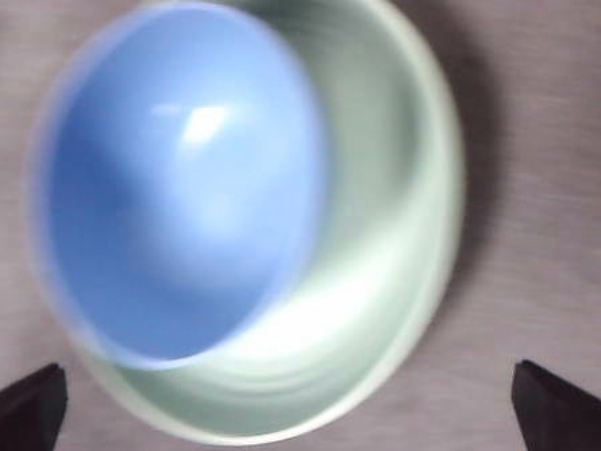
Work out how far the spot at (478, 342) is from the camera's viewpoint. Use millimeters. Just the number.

233

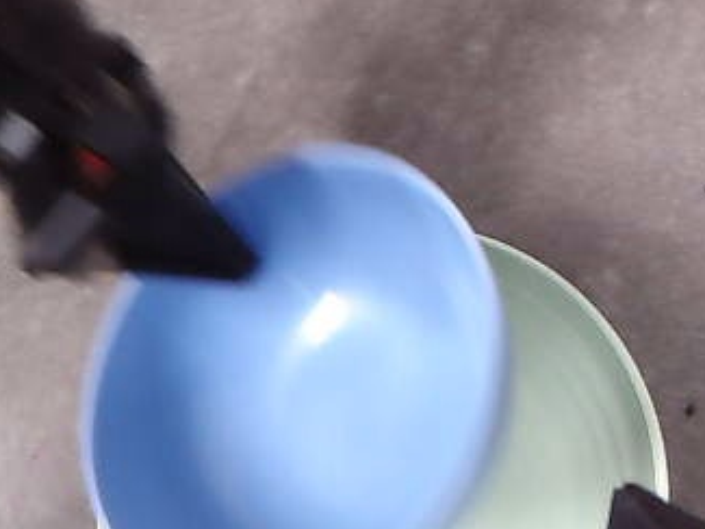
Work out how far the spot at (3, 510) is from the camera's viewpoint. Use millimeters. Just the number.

406

